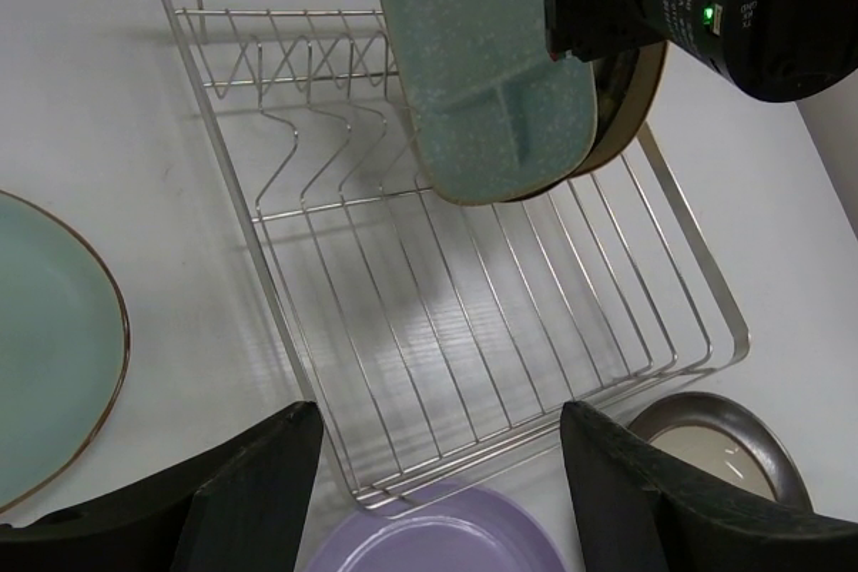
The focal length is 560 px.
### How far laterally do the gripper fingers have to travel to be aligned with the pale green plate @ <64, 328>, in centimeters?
Left 22.6 cm.

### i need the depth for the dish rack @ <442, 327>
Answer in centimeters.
42.7 cm.

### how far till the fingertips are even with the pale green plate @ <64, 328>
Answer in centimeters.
13.4 cm.

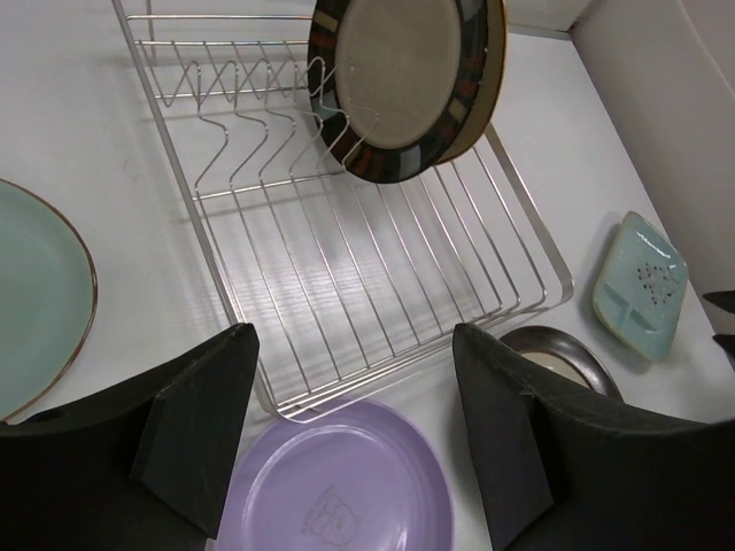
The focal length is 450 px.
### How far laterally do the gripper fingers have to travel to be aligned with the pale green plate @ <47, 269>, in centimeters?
Left 23.9 cm.

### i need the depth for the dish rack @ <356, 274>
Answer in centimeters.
45.5 cm.

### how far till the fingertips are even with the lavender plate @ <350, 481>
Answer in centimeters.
2.6 cm.

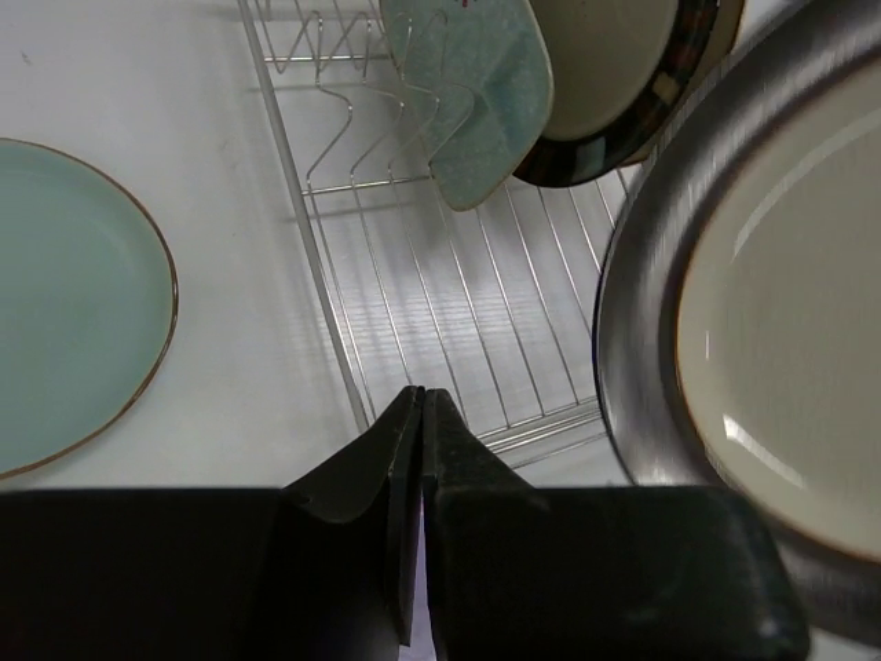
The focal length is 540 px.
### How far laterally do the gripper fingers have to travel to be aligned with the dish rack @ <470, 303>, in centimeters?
Right 2.6 cm.

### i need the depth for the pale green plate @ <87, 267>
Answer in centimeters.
32.5 cm.

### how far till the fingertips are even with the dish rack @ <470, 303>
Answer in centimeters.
19.4 cm.

